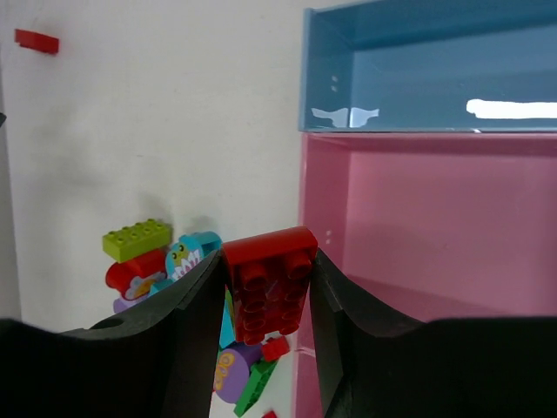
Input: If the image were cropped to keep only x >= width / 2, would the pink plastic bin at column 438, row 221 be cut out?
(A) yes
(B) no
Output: B
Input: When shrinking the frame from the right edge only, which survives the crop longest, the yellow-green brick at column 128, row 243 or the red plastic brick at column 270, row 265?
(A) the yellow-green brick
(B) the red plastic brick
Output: A
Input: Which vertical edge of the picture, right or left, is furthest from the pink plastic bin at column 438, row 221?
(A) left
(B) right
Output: A
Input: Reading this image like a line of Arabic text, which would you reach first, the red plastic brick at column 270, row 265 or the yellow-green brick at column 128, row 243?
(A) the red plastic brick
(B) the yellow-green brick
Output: A
